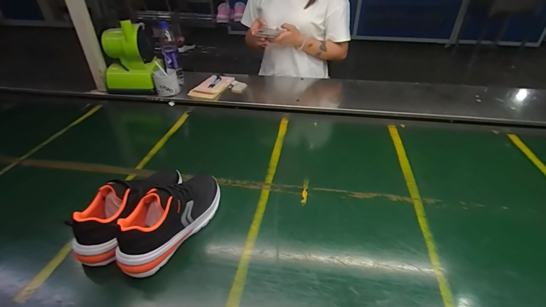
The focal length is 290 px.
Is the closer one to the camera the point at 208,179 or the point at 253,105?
the point at 208,179

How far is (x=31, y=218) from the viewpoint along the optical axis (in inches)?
25.44

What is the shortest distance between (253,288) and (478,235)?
0.453 meters

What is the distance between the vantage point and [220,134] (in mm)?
1006

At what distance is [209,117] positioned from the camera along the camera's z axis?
1.012m

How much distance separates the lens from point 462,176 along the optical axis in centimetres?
73.3

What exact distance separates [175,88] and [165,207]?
2.015 ft

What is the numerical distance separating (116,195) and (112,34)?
2.052 feet

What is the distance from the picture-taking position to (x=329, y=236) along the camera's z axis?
0.579 meters

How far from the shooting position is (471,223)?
0.595 meters

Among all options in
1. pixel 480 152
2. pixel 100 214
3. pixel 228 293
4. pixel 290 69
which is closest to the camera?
pixel 228 293

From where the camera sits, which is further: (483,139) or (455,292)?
(483,139)

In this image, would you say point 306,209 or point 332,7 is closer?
point 306,209

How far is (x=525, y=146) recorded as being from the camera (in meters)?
0.822

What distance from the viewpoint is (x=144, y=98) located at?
101.6 cm

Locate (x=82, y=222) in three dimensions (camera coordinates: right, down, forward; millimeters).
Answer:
(-323, 117, 490)

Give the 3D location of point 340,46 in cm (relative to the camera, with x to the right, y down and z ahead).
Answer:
(27.5, -43.4, 117.2)

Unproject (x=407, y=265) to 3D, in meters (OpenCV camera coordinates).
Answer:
(0.246, 0.205, 0.528)

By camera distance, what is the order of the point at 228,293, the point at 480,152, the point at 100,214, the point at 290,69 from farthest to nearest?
the point at 290,69 > the point at 480,152 > the point at 100,214 > the point at 228,293

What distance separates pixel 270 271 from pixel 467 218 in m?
0.429

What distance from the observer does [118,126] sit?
956mm

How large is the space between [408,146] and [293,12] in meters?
0.662

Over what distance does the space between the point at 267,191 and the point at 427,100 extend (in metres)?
0.696
